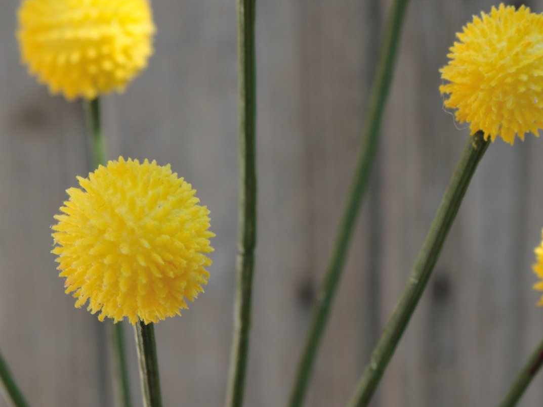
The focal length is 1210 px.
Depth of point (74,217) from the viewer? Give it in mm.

Maybe 227 mm.

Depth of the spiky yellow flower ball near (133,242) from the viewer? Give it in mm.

Maybe 222 mm.

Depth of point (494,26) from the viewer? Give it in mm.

Maybe 237 mm.

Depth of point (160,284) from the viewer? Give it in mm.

Maybe 224 mm.

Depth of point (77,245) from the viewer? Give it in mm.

Maybe 225 mm.

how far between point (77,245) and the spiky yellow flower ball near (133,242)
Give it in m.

Around 0.011 m, point to point.

